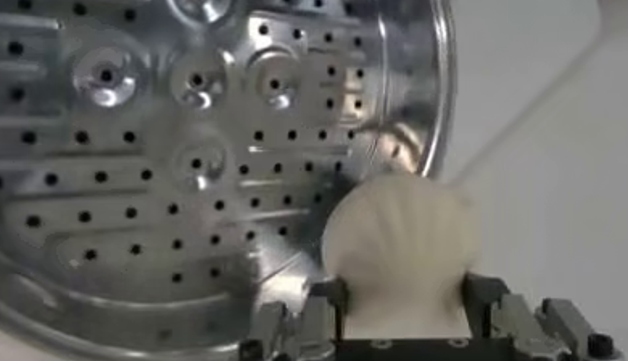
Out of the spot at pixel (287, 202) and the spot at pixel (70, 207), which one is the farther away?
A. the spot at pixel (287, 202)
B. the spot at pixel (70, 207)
A
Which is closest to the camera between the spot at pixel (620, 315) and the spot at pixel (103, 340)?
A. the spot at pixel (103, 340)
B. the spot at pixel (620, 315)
A
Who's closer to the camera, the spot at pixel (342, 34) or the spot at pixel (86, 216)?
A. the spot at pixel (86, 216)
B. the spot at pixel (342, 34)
A
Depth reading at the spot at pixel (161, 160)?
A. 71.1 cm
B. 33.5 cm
B
